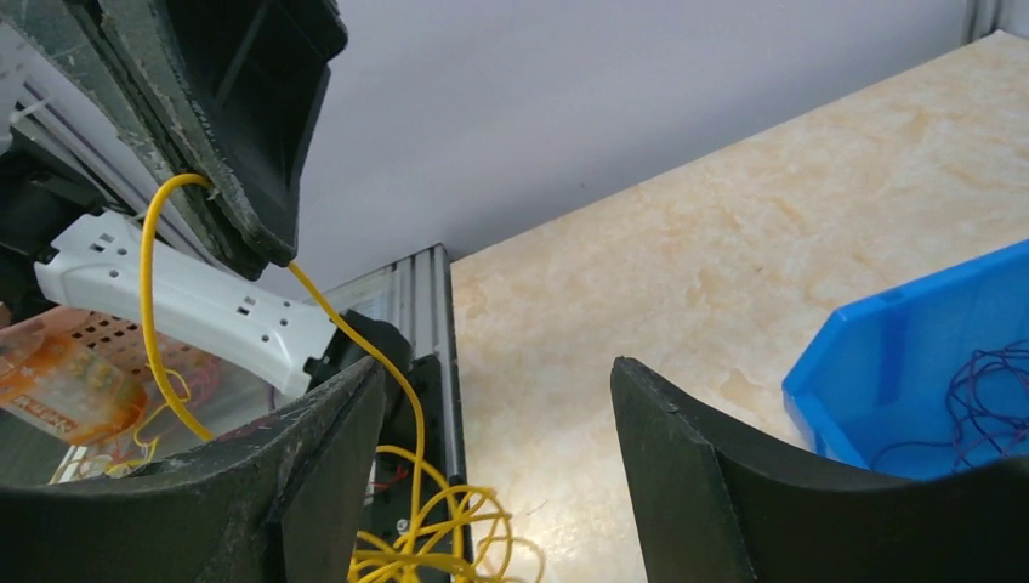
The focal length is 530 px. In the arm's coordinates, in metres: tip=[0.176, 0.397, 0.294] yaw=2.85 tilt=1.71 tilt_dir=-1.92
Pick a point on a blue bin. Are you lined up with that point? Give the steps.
Blue bin: pixel (867, 383)
Going straight down, the gripper lands: below the image
Offset right in the image: about 0.169 m
Offset up in the image: about 0.122 m
Image right, in the arm's axes = (cos(yaw), sin(yaw)) = (cos(2.85), sin(2.85)) = (-0.958, 0.287)
Image up, in the arm's axes = (-sin(yaw), cos(yaw)) = (-0.287, -0.958)
Move = offset right * image right + offset up * image up = 0.169 * (-0.958, 0.287) + 0.122 * (-0.287, -0.958) = (-0.197, -0.068) m
New position = tip + move = (0.176, 0.397) + (-0.197, -0.068) = (-0.021, 0.329) m
Length of the move = sqrt((-0.197)^2 + (-0.068)^2) = 0.208 m
Lined up (within 0.02 m)? 0.208 >= 0.02, so no
